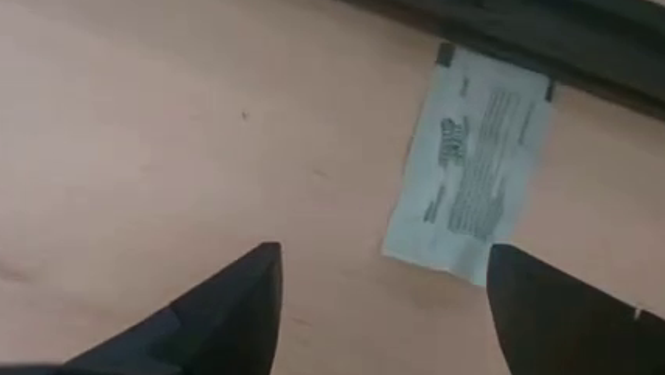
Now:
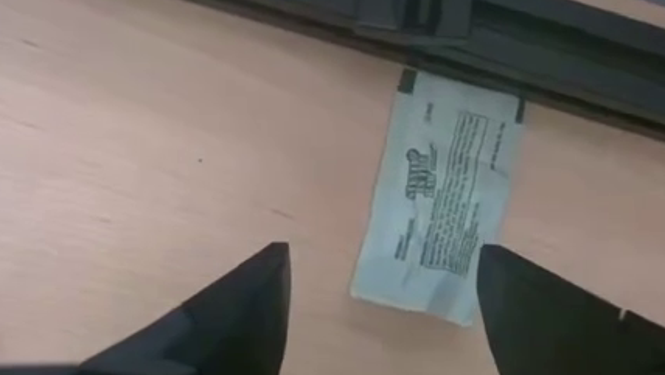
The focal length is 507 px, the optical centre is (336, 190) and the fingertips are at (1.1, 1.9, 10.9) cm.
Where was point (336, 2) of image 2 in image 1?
out of view
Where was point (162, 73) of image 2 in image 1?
[213, 32]
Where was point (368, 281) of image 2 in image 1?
[398, 240]
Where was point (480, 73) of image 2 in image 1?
[516, 51]
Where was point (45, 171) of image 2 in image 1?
[96, 117]
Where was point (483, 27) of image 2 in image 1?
[525, 5]
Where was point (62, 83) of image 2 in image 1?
[118, 35]
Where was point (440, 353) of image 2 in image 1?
[461, 312]
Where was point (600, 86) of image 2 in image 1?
[630, 69]
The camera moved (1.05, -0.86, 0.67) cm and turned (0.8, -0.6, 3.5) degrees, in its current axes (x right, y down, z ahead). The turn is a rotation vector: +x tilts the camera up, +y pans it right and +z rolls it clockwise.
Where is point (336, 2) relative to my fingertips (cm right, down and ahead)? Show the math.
In image 1: out of view, so can't triangulate
Estimated depth ≈ 11.6 cm
Right of the camera = (x − centre x) × depth / focal length = (336 − 336) × 11.6 / 507 = 0.0 cm
Down from the camera = (y − centre y) × depth / focal length = (2 − 190) × 11.6 / 507 = -4.3 cm
From the fingertips = (right, down, depth) − fingertips = (0.0, -4.3, 11.6) − (1.1, 1.9, 10.9) = (-1.1, -6.2, 0.7) cm
Between the fingers? no
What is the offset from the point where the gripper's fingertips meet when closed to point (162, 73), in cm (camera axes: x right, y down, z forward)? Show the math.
In image 1: (213, 32)
Lens distortion: small
Without the rotation = (213, 32) rotated by (-0.8, 0.6, -3.5) degrees = (210, 48)
Disparity in x = 210 − 162 = 48 px
Pixels from centre = 210 − 336 = -126 px
Depth = (focal length × move right − pixels from centre × move ahead) / disparity = (507 × 1.05 − (-126) × 0.67) / 48 = (532.35 − (-84.42)) / 48 = 616.77 / 48 = 12.8 cm
Right of the camera = (x − centre x) × depth / focal length = (162 − 336) × 12.8 / 507 = -4.4 cm
Down from the camera = (y − centre y) × depth / focal length = (73 − 190) × 12.8 / 507 = -3.0 cm
From the fingertips = (right, down, depth) − fingertips = (-4.4, -3.0, 12.8) − (1.1, 1.9, 10.9) = (-5.5, -4.9, 1.9) cm
Between the fingers? no
